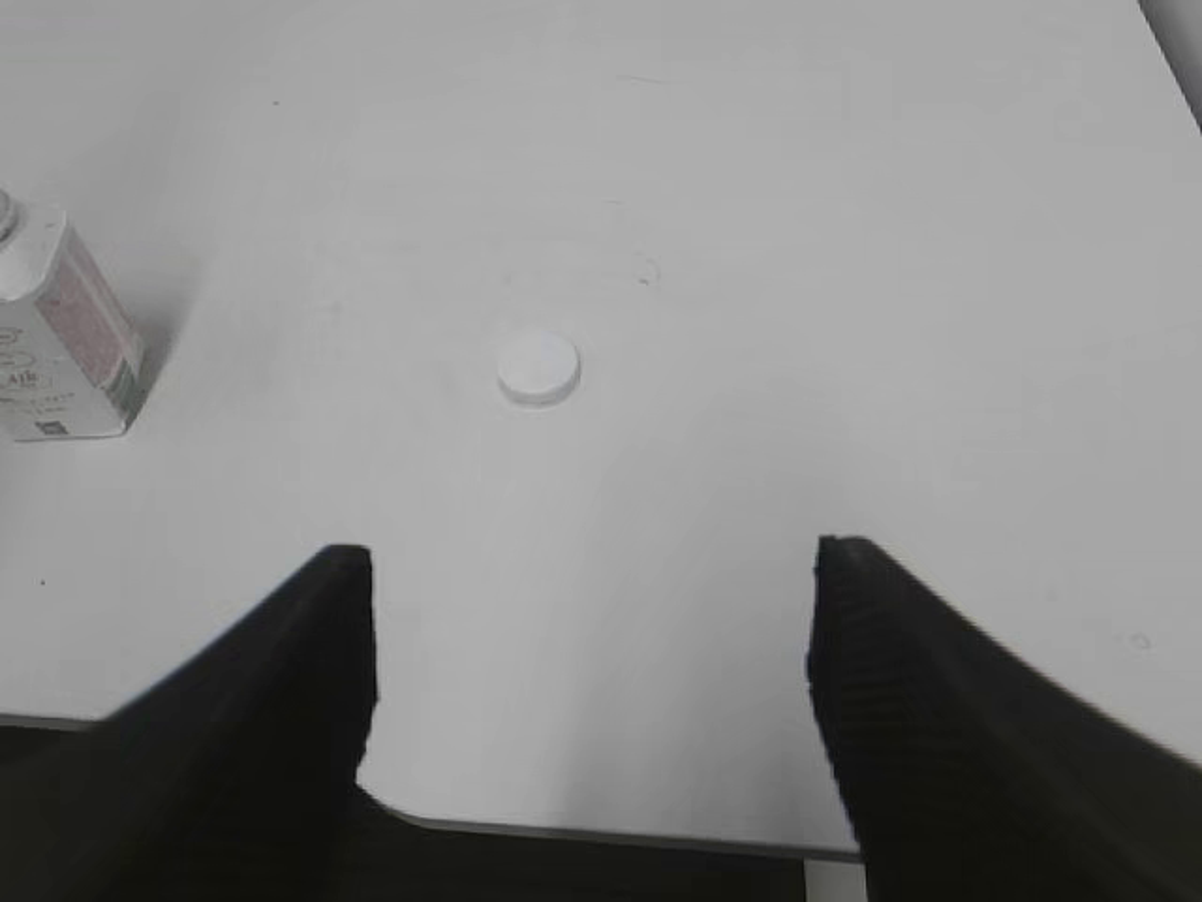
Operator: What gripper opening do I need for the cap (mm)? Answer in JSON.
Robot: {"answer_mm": 38}
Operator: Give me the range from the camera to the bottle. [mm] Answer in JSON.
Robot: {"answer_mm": 362}
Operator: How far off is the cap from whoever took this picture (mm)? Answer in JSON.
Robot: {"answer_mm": 433}
